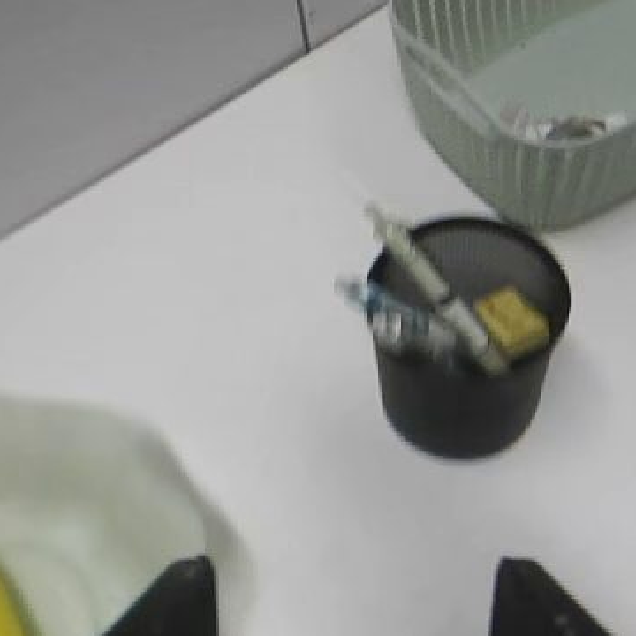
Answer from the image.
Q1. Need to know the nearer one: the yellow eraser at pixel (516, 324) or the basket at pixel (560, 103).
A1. the yellow eraser

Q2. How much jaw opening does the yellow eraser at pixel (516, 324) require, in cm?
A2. 2.2 cm

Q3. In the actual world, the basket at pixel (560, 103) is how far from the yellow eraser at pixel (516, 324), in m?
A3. 0.210 m

